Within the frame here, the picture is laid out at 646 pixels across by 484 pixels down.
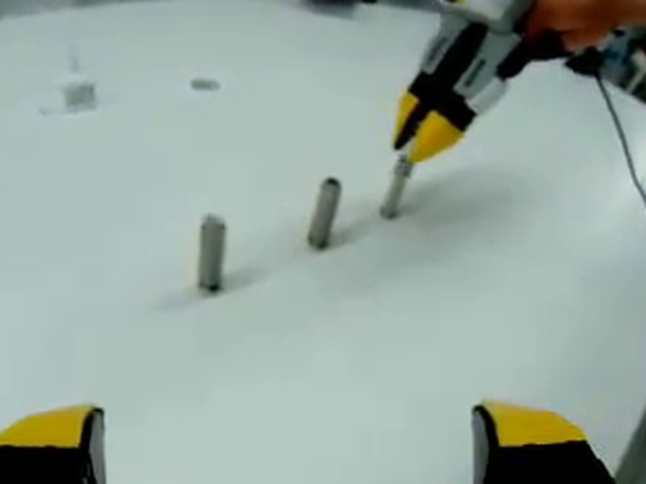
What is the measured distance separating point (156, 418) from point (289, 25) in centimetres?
86.4

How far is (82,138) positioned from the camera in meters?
0.387

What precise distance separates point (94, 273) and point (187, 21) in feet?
2.321

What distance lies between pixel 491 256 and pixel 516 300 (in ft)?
0.171

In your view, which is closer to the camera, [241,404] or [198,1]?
[241,404]

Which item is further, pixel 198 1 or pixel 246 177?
pixel 198 1

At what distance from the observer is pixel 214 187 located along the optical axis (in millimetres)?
369

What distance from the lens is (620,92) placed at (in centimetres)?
132.3

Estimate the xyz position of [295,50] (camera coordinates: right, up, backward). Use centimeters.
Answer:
(-4.4, 33.6, -72.6)

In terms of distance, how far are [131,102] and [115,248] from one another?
25.2cm

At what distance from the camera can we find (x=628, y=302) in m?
0.362

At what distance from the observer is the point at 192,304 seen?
0.270m

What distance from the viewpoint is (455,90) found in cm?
30.5

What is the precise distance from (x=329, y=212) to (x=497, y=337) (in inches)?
6.09

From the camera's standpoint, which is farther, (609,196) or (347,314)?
(609,196)

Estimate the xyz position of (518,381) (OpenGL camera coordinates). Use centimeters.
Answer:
(13.5, -9.7, -27.3)

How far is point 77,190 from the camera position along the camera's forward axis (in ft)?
1.071

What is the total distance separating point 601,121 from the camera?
868 millimetres

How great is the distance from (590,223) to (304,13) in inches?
33.70

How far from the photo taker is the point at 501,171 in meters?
0.514

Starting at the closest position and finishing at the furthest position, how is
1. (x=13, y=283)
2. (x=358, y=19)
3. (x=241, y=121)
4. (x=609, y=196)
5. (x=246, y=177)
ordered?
(x=13, y=283) < (x=246, y=177) < (x=241, y=121) < (x=609, y=196) < (x=358, y=19)

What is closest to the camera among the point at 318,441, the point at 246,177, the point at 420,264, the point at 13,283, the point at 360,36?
the point at 318,441

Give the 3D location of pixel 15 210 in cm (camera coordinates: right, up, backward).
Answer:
(-24.4, 2.1, -29.0)
